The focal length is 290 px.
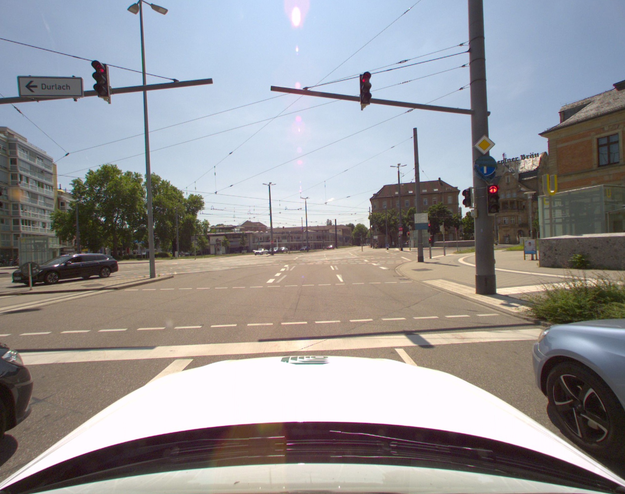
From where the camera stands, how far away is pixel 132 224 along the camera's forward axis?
192ft

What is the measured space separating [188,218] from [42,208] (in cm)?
2811

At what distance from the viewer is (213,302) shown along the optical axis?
8.22 meters

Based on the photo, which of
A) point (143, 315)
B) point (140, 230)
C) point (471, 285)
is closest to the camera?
point (143, 315)

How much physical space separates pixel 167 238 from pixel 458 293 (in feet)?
224

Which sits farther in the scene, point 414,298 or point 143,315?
point 414,298

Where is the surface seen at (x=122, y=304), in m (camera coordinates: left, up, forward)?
(5.46, -1.64, 8.05)

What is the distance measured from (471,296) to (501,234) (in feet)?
288

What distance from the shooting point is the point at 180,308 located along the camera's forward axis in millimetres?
7379

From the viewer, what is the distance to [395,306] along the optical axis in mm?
7430

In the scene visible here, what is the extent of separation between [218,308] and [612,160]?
3801 centimetres

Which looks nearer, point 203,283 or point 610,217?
point 203,283

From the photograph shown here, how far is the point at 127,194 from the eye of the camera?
5543 cm

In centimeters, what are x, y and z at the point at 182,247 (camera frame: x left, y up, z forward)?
(3595, -15, 7786)

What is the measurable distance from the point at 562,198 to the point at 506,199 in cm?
7126

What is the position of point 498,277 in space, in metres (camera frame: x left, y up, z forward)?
(-7.34, -1.21, 11.77)

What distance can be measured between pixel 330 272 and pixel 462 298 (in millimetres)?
9082

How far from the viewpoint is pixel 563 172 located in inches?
1058

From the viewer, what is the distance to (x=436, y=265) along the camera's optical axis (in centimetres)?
1893

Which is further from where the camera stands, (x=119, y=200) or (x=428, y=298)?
(x=119, y=200)

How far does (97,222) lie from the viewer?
63.5 m

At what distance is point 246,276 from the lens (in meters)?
15.7

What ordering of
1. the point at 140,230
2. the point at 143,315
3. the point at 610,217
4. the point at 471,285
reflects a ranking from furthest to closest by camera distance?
1. the point at 140,230
2. the point at 610,217
3. the point at 471,285
4. the point at 143,315
